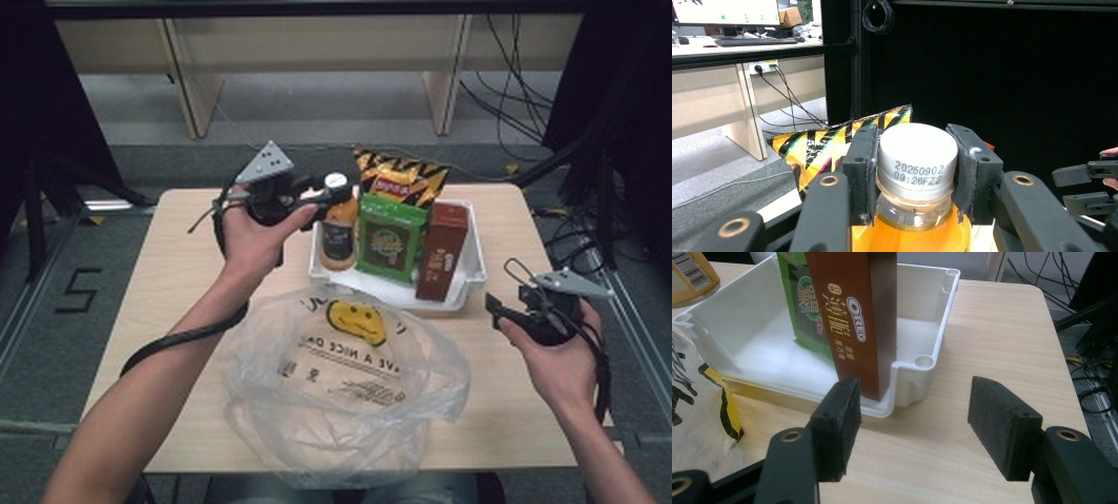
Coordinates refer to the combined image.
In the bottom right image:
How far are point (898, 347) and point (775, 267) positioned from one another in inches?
9.43

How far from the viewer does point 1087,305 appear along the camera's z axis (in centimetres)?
113.2

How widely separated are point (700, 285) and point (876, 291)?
0.161 metres

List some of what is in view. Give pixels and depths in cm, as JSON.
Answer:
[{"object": "brown Oreo box", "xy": [856, 315], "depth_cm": 18.2}]

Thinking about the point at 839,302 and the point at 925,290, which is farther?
the point at 925,290

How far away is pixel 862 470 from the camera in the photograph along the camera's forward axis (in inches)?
8.54

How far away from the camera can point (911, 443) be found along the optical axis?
0.232 meters

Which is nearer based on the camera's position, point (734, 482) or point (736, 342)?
point (734, 482)

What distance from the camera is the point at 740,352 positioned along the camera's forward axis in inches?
12.74

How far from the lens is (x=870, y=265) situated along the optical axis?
0.150 meters

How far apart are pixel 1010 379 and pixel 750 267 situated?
1.978ft

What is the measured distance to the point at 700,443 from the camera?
17.3 cm

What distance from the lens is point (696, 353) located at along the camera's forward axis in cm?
23.0

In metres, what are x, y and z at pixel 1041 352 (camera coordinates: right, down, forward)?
(0.199, -0.035, 0.309)

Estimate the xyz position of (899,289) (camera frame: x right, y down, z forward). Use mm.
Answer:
(7, -132, 339)

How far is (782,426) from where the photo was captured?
9.84 inches

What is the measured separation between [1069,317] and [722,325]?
1345mm

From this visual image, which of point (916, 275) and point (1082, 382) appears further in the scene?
point (1082, 382)
